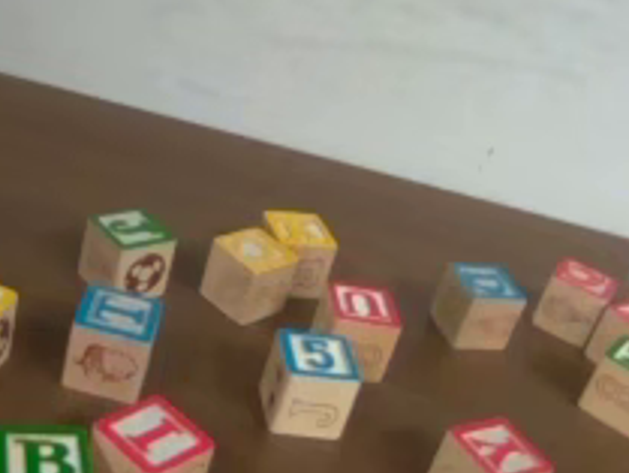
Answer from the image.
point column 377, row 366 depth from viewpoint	0.428 metres
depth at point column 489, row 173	0.639 metres
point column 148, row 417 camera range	0.324 metres
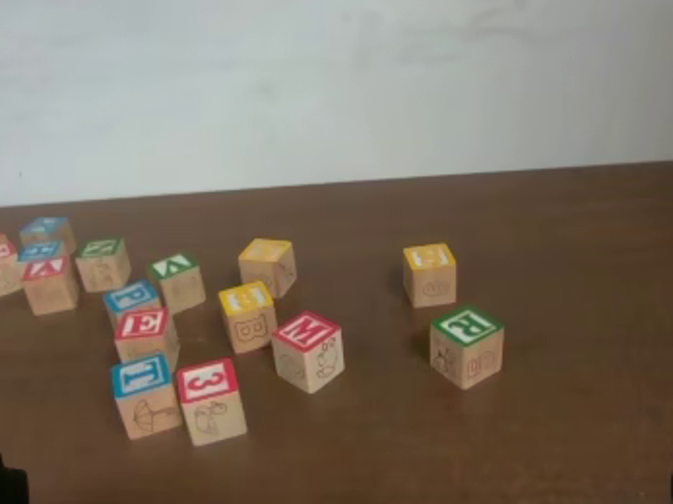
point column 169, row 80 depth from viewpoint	0.582 metres
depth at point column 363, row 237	0.525 metres
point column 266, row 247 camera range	0.454 metres
